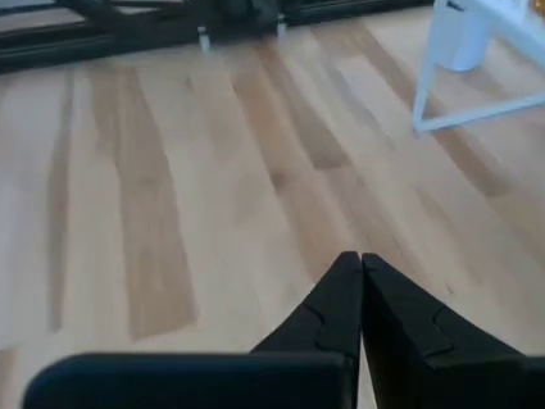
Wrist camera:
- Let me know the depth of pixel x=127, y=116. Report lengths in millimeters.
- 467 mm
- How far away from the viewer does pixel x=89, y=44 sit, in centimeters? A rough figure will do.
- 55 cm
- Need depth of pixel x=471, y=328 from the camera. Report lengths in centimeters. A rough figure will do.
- 6 cm
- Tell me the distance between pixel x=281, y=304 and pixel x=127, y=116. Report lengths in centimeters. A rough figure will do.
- 28 cm
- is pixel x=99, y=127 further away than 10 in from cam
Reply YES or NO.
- YES
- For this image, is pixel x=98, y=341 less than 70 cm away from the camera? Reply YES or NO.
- YES
